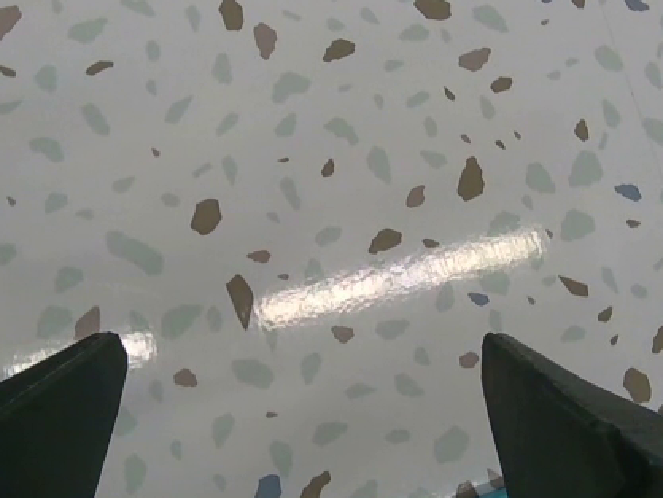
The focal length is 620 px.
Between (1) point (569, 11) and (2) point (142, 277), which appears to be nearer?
(2) point (142, 277)

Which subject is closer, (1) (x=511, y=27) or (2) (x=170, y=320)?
(2) (x=170, y=320)

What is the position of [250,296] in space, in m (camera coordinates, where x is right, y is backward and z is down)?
(-0.040, -0.305, 0.023)

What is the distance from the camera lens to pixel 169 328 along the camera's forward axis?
0.297 m

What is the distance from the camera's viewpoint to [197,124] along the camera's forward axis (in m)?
0.317

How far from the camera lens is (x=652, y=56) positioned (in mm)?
360

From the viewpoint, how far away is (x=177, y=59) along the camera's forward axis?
1.055 feet

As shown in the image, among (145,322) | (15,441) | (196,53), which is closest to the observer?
(15,441)

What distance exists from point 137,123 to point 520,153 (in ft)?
0.667

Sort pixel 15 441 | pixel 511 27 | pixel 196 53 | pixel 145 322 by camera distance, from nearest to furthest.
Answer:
pixel 15 441 < pixel 145 322 < pixel 196 53 < pixel 511 27

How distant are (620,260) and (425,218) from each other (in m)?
0.111

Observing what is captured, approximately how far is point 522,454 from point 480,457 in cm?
20.1

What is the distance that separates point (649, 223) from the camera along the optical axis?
340 millimetres

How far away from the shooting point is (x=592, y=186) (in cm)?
34.0

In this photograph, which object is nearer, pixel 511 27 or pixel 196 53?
pixel 196 53

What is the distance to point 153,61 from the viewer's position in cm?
32.0

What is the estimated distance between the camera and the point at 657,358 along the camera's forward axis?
32.6cm

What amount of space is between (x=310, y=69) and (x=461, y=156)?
0.094m

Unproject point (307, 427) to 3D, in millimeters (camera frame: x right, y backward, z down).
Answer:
(-11, -297, 85)

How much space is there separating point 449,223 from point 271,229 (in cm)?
9.3

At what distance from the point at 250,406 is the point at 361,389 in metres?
0.054

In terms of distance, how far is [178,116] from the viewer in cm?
31.6

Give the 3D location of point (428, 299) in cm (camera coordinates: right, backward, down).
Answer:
(4.9, -31.6, 2.6)
